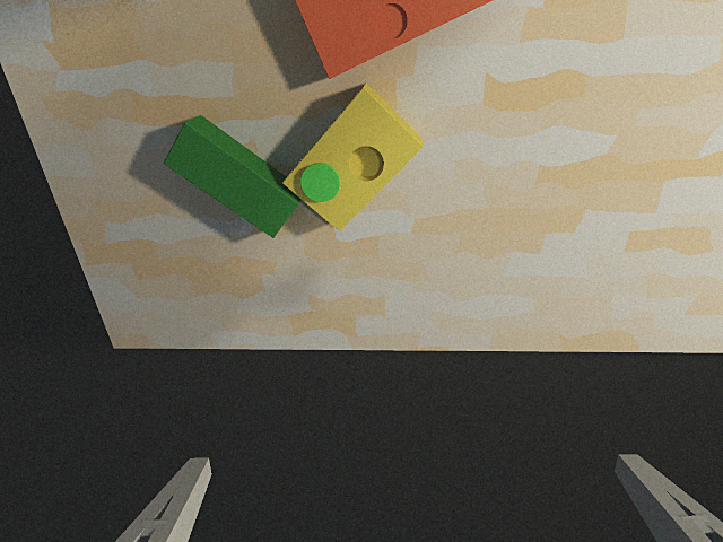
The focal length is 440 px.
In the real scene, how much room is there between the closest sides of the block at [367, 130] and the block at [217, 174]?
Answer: 0.4 centimetres
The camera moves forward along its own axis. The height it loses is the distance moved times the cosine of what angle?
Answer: 29 degrees
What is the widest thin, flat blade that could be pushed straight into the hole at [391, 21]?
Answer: 2.6 centimetres
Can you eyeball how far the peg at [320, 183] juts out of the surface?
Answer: 0.6 centimetres
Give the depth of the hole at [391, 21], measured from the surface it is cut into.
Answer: 0.3 centimetres
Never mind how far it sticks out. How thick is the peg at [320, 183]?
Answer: 3.7 centimetres
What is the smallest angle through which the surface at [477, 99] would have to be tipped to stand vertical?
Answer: 90 degrees
